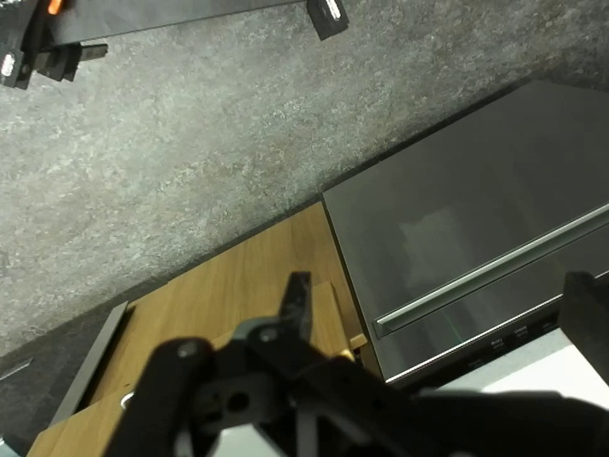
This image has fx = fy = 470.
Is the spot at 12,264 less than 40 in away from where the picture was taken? No
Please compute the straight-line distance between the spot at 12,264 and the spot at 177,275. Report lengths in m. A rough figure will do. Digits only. 0.43
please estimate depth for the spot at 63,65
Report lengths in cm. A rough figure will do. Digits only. 49
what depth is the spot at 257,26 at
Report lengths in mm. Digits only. 1137
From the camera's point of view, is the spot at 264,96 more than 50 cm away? Yes
